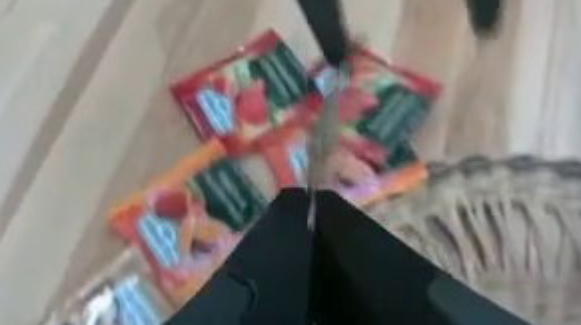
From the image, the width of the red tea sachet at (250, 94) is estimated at 3.0 in.
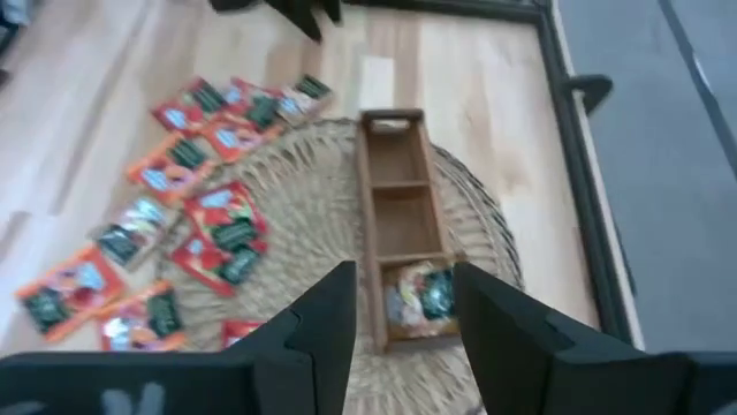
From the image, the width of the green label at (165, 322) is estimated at 1.0 in.
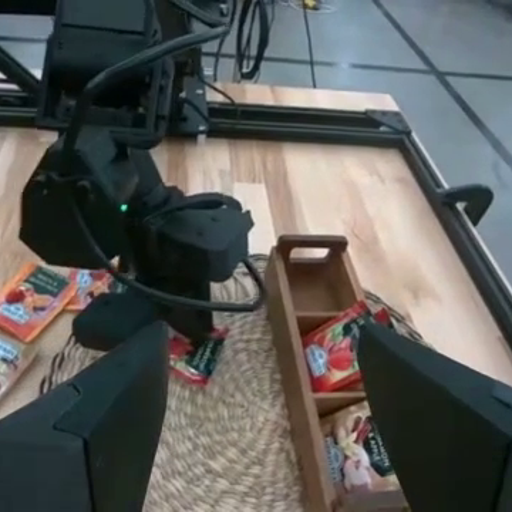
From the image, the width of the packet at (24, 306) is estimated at 3.0 in.
